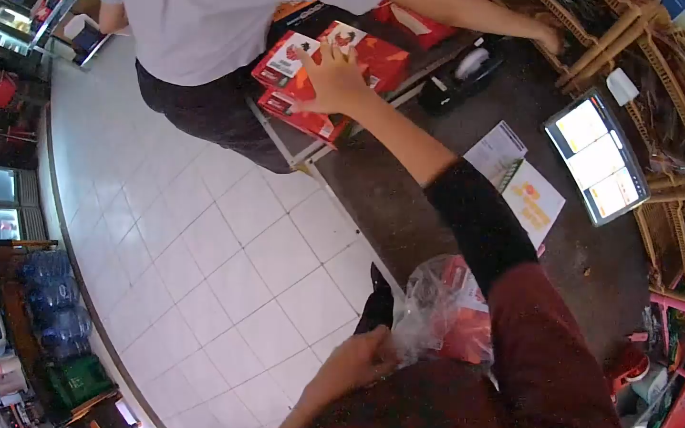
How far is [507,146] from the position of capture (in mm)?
489

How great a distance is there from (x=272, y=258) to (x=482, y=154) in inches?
45.03

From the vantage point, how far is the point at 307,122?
0.502 m

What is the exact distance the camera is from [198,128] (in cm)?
66.1

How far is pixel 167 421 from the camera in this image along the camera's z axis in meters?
1.466

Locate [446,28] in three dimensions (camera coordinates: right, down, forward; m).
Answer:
(0.201, -0.365, 0.462)

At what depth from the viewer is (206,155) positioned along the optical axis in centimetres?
149.9

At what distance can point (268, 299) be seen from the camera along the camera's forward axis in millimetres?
1395

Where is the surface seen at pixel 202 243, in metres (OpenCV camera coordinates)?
(-0.770, 0.155, 1.480)

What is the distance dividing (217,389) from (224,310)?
0.512 meters

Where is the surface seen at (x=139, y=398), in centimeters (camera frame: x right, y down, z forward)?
(-156.8, 137.6, 149.4)

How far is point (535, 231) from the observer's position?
409 millimetres

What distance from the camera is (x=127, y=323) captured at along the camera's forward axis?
155.8 cm

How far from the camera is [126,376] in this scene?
153.4cm
